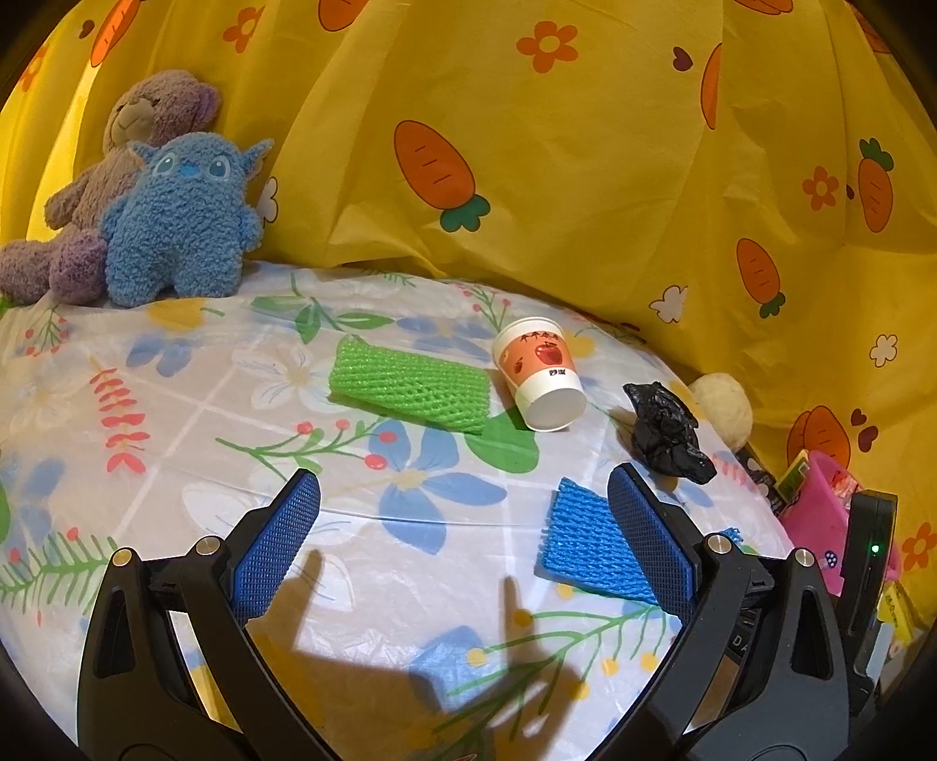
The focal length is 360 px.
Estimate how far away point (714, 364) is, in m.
0.539
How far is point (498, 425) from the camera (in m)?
0.285
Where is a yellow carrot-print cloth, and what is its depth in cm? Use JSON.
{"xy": [717, 178], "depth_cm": 37.8}
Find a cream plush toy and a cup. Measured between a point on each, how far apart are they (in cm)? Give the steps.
Cream plush toy: at (720, 397), depth ≈ 44.5 cm
Cup: at (532, 355), depth ≈ 28.7 cm
Offset in the image plane ≈ 34.4 cm
Depth offset = 44.5 - 28.7 = 15.8 cm
Total distance = sqrt(offset in the image plane^2 + depth offset^2) = sqrt(34.4^2 + 15.8^2) = 37.9 cm
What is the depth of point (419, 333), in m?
0.366
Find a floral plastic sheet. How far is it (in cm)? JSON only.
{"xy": [463, 614], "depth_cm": 14.8}
